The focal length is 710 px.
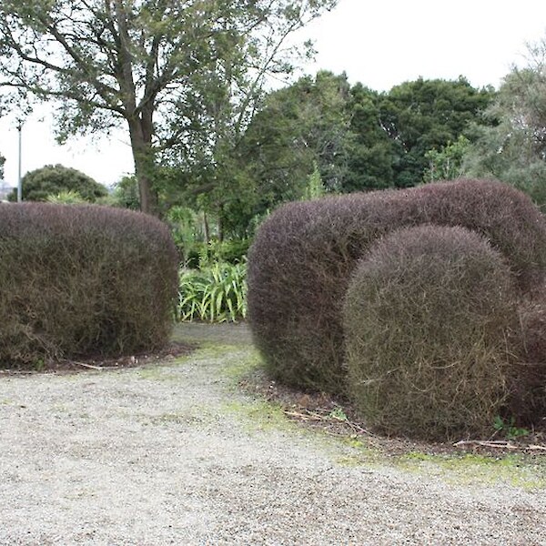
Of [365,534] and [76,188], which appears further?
[76,188]

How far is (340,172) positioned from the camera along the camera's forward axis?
99.1ft

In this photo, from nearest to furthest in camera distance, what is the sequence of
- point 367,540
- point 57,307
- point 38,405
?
point 367,540, point 38,405, point 57,307

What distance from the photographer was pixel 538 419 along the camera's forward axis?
15.2 feet

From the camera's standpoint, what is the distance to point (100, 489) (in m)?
3.53

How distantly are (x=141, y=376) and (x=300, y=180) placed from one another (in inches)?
395

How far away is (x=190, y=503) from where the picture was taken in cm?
333

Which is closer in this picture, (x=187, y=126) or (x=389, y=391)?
(x=389, y=391)

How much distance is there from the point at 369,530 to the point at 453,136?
3812 cm

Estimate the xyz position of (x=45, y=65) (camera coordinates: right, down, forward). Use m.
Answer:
(-4.79, -4.35, 14.84)

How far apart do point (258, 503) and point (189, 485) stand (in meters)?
0.44

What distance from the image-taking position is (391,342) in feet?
14.2

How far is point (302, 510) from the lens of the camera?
3.25m

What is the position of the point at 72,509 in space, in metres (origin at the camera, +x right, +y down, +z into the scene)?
(-0.92, 1.09, 3.25)

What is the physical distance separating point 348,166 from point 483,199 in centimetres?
2925

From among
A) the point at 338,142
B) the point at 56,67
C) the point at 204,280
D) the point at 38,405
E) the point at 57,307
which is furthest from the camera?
the point at 338,142

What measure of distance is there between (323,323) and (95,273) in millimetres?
2787

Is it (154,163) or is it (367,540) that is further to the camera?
(154,163)

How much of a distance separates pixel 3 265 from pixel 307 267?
3.23 meters

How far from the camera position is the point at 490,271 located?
14.1 feet

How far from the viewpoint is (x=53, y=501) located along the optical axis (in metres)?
3.34

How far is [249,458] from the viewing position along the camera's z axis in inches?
161

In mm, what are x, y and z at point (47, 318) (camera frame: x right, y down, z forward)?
(-2251, 459, 7055)
